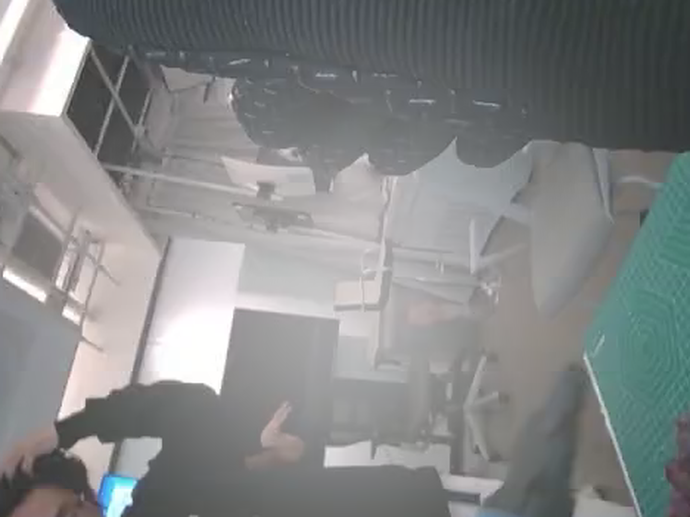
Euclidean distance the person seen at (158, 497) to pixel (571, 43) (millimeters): 1017
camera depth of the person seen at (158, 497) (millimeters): 944
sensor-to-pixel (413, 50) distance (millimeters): 72
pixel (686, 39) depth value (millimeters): 60
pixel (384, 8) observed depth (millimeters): 71
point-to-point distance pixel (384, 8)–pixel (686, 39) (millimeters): 33
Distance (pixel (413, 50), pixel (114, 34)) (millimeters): 46
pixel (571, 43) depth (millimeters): 64
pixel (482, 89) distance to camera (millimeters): 72
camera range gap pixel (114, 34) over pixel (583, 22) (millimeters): 23
